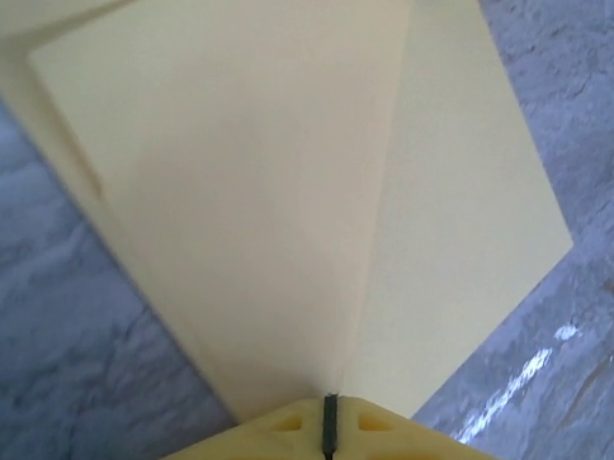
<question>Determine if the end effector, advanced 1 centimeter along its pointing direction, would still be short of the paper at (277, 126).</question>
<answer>Yes.</answer>
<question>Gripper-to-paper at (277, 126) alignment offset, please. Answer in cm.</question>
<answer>Left: 0.9 centimeters, up: 5.2 centimeters.</answer>
